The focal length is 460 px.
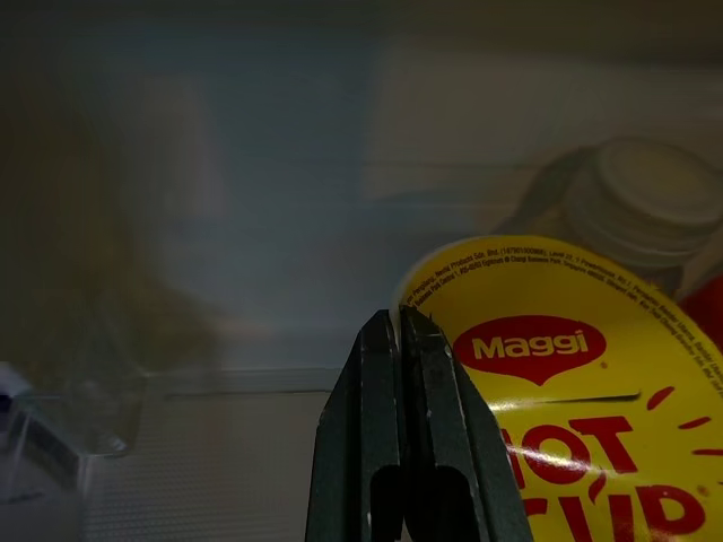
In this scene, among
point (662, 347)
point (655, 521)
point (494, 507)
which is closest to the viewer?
point (494, 507)

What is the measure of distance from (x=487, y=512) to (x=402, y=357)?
0.035 meters

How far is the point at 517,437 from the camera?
10.8 centimetres

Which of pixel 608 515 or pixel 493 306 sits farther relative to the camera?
pixel 493 306

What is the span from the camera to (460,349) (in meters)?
0.118

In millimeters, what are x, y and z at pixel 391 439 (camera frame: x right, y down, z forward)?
(4, 25, 68)

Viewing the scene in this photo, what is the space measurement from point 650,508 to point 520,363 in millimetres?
40

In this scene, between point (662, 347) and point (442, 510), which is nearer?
point (442, 510)

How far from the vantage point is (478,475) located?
2.53 inches

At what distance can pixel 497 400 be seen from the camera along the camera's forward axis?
11.3 centimetres

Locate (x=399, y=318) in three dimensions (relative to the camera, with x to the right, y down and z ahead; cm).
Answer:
(0.8, 1.1, 10.8)

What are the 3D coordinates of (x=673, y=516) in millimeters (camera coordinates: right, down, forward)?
(65, 52, 96)

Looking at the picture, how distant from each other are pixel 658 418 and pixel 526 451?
1.40 inches

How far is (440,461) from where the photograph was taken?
0.064m

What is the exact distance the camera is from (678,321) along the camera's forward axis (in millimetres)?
124

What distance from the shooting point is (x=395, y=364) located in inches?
3.40

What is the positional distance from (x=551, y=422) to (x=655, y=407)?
1.11 inches

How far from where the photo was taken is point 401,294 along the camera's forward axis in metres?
0.119

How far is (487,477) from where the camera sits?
64mm

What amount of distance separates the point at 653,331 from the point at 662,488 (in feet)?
0.135

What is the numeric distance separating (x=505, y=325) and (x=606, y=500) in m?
0.045

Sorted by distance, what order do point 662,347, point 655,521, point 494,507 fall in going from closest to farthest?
point 494,507, point 655,521, point 662,347

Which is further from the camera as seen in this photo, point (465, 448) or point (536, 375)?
point (536, 375)
